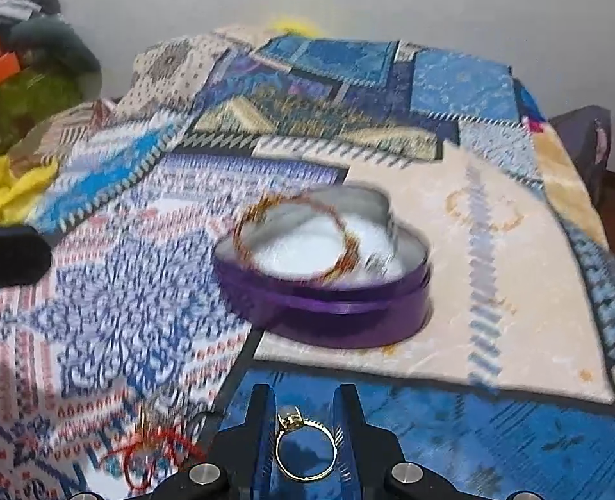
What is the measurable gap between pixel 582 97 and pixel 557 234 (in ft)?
4.855

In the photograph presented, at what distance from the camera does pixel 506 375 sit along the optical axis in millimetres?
141

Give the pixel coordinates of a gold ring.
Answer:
(304,448)

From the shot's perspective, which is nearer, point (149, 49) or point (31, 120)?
point (149, 49)

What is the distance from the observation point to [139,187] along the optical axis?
0.321 m

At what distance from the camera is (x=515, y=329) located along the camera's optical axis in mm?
160

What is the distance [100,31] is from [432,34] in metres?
1.378

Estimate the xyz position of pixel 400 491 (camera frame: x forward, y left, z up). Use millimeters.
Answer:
(67, -19, -48)

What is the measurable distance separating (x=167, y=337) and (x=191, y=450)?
0.221 ft

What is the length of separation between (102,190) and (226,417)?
9.88 inches

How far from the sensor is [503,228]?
9.06 inches

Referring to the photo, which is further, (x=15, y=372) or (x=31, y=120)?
(x=31, y=120)

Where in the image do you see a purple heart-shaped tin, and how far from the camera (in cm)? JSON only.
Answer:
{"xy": [330, 313], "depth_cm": 15.9}

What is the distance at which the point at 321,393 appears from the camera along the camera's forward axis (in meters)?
0.150

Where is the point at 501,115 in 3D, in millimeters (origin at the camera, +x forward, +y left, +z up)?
(593, -328, 238)

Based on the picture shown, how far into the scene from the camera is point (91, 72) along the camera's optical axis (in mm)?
1528

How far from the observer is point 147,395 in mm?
160

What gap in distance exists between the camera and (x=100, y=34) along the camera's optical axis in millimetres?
1413

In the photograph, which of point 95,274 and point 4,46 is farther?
point 4,46
